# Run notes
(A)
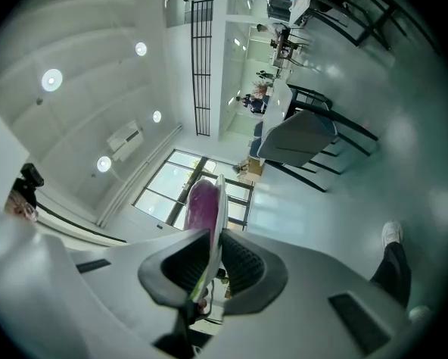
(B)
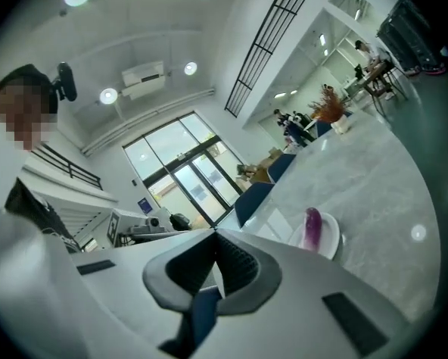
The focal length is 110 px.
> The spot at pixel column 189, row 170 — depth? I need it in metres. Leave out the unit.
4.05
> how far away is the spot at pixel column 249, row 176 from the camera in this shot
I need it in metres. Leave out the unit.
3.96
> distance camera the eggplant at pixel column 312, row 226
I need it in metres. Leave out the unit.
0.21
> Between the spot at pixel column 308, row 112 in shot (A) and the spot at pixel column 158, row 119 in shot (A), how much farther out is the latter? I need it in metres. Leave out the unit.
3.84
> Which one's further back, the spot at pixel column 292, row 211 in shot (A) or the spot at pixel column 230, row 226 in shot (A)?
spot at pixel column 230, row 226 in shot (A)
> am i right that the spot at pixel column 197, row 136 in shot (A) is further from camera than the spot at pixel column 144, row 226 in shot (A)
yes
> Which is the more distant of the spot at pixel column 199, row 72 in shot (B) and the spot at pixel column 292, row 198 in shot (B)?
spot at pixel column 199, row 72 in shot (B)
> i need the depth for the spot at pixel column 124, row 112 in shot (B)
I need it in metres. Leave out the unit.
2.93
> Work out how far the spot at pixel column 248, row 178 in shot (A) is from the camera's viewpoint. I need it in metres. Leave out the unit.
4.56
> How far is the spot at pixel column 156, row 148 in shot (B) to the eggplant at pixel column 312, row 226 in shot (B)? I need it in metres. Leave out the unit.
4.71
